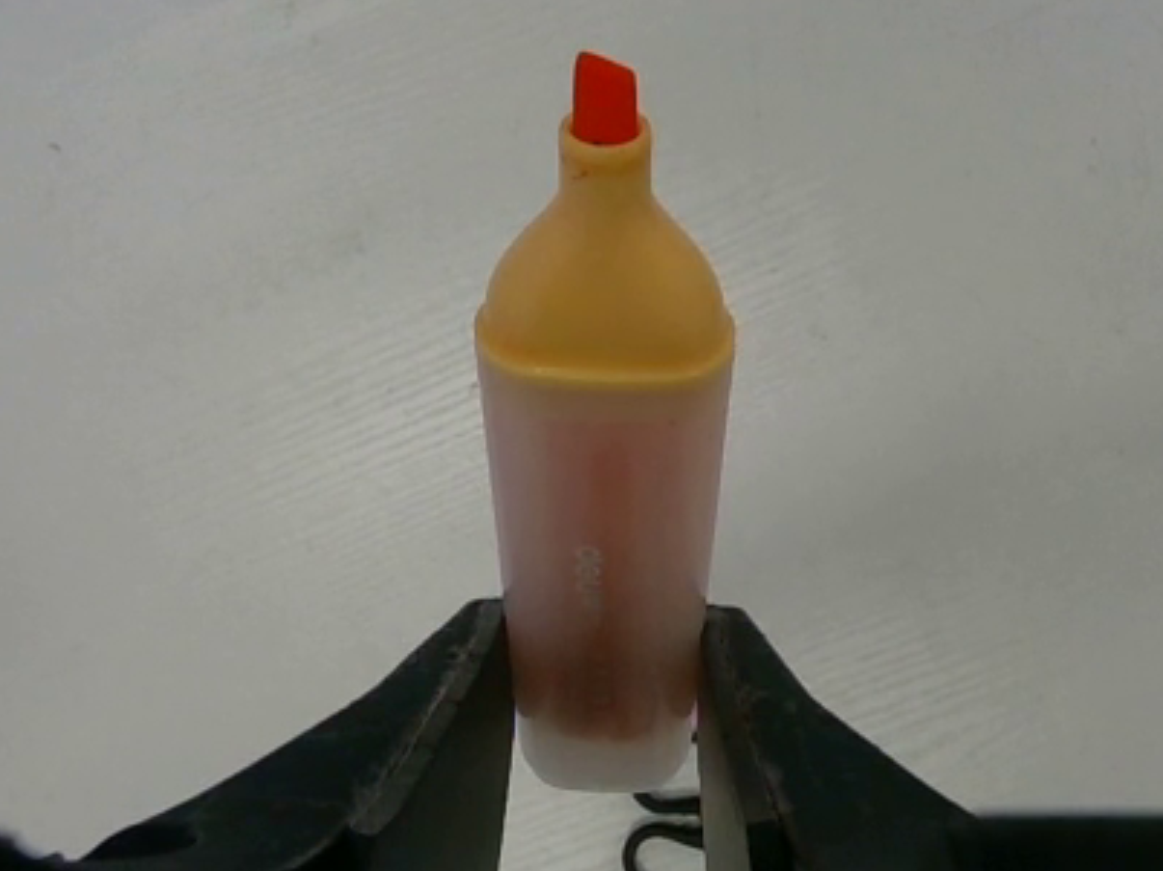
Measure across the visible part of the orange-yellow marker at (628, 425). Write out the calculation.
Real size ≈ 2.3 cm
Edge pixels: (483, 410), (722, 436)
Size in the image = √((722 - 483)² + (436 - 410)²) = 240 px
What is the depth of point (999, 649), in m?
0.365
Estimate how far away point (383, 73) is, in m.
0.366
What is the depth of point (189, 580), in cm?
37.2
